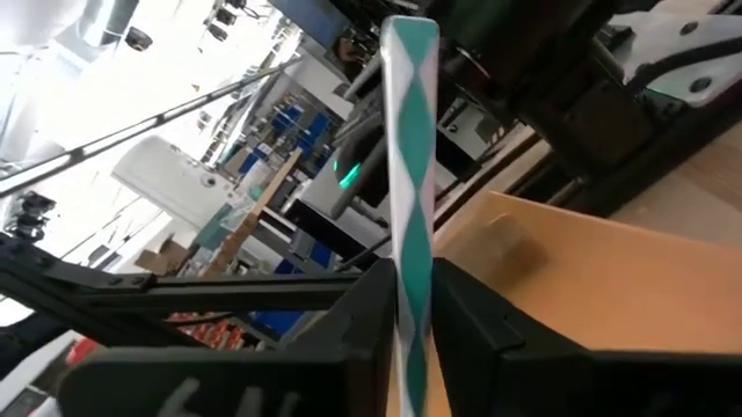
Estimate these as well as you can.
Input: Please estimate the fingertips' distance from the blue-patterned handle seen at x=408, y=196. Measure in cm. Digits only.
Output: 3.1
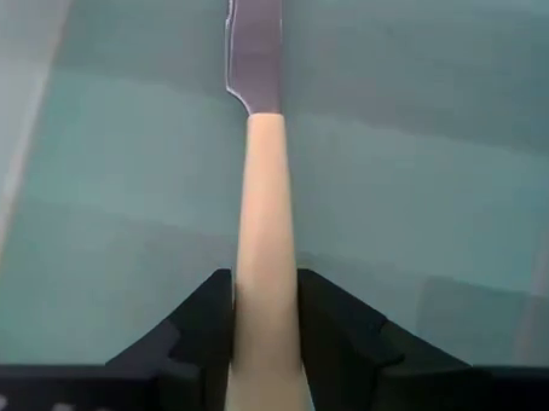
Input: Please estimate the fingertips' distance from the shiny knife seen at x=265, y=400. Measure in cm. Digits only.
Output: 3.1
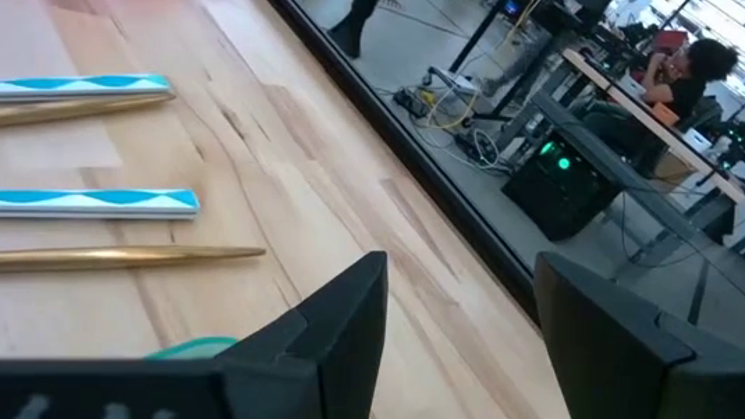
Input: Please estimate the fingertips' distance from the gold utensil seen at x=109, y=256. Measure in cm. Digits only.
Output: 16.9
